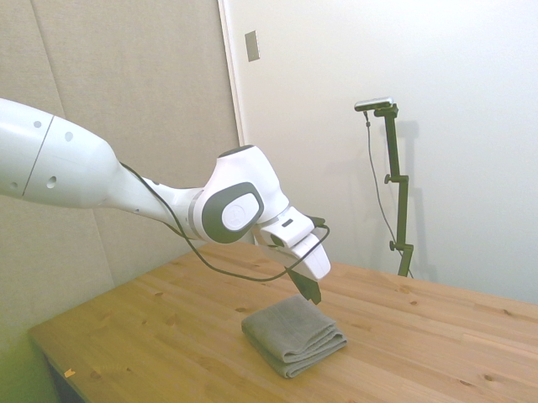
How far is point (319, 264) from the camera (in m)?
0.558
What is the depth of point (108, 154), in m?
0.423
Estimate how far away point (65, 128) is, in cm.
38.7
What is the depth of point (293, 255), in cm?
59.5
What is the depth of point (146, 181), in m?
0.553
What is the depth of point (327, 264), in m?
0.565
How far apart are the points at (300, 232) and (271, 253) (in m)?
0.155
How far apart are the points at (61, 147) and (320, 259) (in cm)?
40.2
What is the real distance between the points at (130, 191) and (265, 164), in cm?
22.1
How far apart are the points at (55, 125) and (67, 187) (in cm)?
7.2
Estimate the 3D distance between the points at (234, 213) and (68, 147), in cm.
23.4
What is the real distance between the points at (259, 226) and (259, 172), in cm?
9.7
